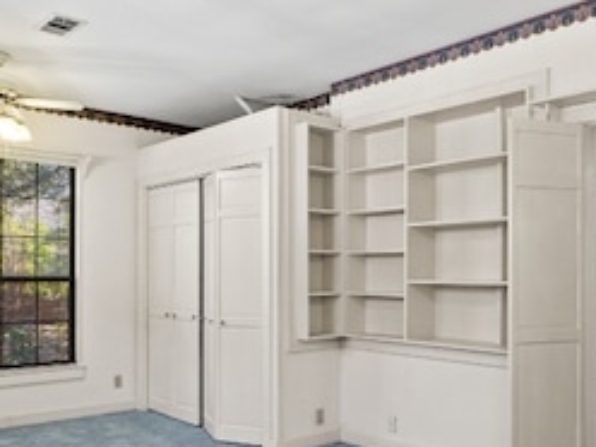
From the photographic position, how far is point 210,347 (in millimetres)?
5678

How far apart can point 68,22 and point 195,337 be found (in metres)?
2.72

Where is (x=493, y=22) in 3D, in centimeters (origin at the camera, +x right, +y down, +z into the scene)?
(119, -119, 411)

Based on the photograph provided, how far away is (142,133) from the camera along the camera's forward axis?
272 inches

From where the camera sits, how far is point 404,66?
4890 millimetres

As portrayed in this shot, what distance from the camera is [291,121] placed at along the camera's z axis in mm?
5191

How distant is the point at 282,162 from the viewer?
5148mm

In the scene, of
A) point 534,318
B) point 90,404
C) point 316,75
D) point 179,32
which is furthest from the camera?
point 90,404

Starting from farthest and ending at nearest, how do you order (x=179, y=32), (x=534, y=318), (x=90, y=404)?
(x=90, y=404) → (x=179, y=32) → (x=534, y=318)

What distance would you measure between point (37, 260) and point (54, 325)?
60 cm

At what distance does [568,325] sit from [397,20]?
6.72ft

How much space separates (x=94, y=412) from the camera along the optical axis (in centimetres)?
634

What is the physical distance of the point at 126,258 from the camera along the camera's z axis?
6697mm

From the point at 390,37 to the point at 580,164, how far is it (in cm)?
144

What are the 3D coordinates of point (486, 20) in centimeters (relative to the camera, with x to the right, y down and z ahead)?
(113, -119, 408)

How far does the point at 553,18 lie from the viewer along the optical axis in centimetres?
390

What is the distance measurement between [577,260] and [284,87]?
2.89m

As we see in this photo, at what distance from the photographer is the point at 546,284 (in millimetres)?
3722

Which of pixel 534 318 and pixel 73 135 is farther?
pixel 73 135

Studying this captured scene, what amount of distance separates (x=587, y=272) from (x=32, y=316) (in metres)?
4.69

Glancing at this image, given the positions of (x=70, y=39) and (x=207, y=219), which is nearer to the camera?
(x=70, y=39)

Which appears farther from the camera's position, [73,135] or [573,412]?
[73,135]

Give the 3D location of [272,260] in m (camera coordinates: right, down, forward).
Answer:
(-0.16, 0.29, 5.10)
